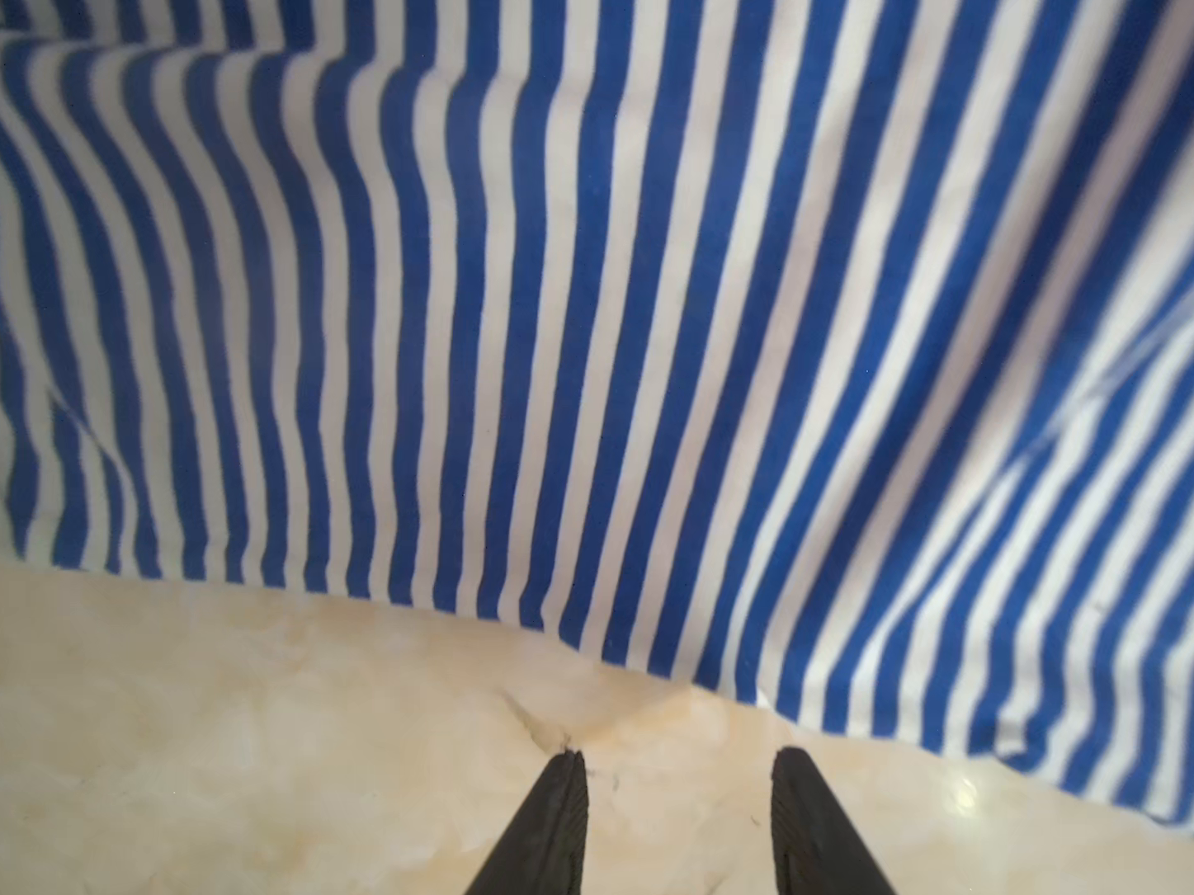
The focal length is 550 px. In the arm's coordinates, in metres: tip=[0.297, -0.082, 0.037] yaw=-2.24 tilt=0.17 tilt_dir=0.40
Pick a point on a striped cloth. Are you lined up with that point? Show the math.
Striped cloth: at (875, 359)
Going straight down, the gripper lands at: (686, 677)
Error right in the picture ≈ 0.030 m
Error up in the picture ≈ 0.065 m
Picture right, in the arm's axes = (cos(yaw), sin(yaw)) = (cos(-2.24), sin(-2.24)) = (-0.620, -0.784)
Picture up, in the arm's axes = (-sin(yaw), cos(yaw)) = (0.784, -0.620)
Move = error right × picture right + error up × picture up = 0.030 × (-0.620, -0.784) + 0.065 × (0.784, -0.620) = (0.032, -0.064) m
Target = tip + move = (0.297, -0.082) + (0.032, -0.064) = (0.329, -0.146) m
Distance to move = √(0.032² + (-0.064)²) = 0.072 m
Lined up (within 0.02 m)? 0.072 ≥ 0.02, so no
